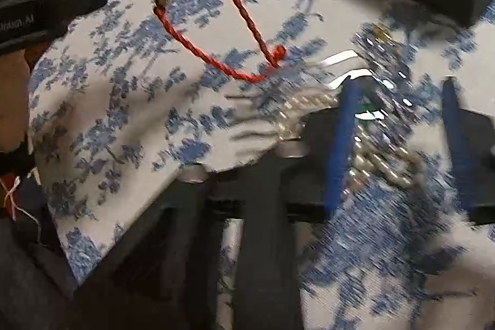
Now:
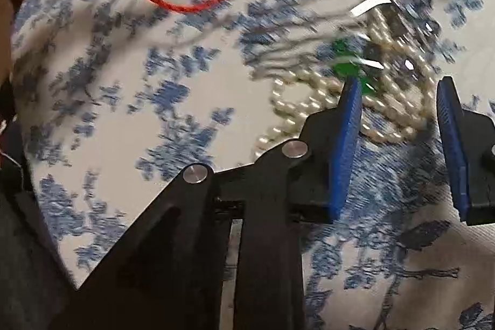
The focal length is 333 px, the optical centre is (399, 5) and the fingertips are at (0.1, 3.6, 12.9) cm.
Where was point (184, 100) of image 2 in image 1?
[206, 156]
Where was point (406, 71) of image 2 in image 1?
[410, 116]
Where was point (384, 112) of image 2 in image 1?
[395, 153]
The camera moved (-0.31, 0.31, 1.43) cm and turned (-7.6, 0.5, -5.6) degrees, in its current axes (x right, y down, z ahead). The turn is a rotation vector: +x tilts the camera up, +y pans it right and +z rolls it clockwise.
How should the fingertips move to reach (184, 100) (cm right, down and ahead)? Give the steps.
In image 1: (206, 156)
Lens distortion: too large to triangulate
Estimated depth ≈ 13.5 cm
Right of the camera ≈ -10.7 cm
Down from the camera ≈ 4.7 cm
Offset = (right, down, depth) - fingertips = (-10.7, 4.7, 13.5) - (0.1, 3.6, 12.9) = (-10.8, 1.1, 0.6) cm
If I closed now, would that point be between the fingertips? no
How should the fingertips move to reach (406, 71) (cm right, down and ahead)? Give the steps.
In image 1: (410, 116)
Lens distortion: small
Without the rotation = (410, 116) rotated by (7.6, -0.5, 5.6) degrees = (398, 69)
Disparity in x = 398 - 406 = -8 px, too small to triangulate
Estimated depth ≈ 14.1 cm
Right of the camera = (x - centre x) × depth / focal length = (406 - 399) × 14.1 / 333 = 0.3 cm
Down from the camera = (y - centre y) × depth / focal length = (71 - 5) × 14.1 / 333 = 2.8 cm
Offset = (right, down, depth) - fingertips = (0.3, 2.8, 14.1) - (0.1, 3.6, 12.9) = (0.2, -0.8, 1.2) cm
If I closed now, would that point be between the fingertips? maybe
